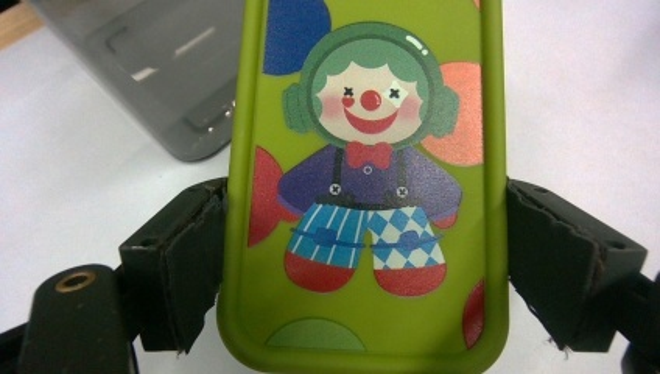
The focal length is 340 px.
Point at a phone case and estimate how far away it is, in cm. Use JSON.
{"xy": [363, 292], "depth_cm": 8.1}
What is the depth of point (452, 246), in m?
0.082
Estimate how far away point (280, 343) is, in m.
0.080
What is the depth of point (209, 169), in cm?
18.7
